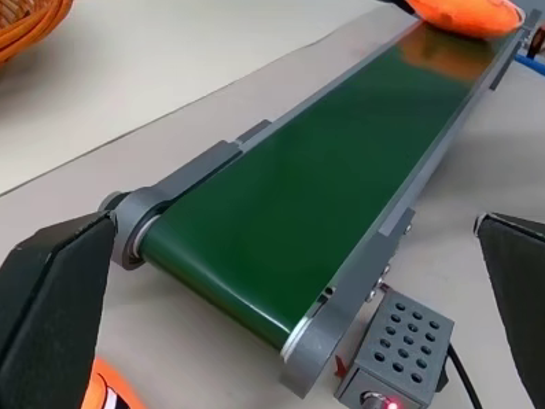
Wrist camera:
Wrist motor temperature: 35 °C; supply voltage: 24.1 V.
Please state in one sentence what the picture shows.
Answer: The picture shows a small conveyor with a green belt and a grey frame on a pale surface, viewed from between two dark gripper fingers.
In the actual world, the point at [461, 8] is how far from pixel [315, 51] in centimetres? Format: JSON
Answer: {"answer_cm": 15.0}
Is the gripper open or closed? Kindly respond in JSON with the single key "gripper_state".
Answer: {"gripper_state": "open"}
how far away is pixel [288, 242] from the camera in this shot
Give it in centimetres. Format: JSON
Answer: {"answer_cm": 24.9}
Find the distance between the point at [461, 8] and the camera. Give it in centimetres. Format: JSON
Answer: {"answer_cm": 53.1}
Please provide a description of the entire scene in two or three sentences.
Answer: A miniature conveyor with a green belt and grey side rails extends across a pale surface, with a bright orange object at its far end. A grey box with round holes and a glowing red light sits beside the conveyor's near end, and part of a woven basket appears in the upper left corner. Dark gripper fingers are visible at the left and right edges, and part of another orange item is visible at the lower left.
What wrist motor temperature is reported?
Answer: 35 °C.
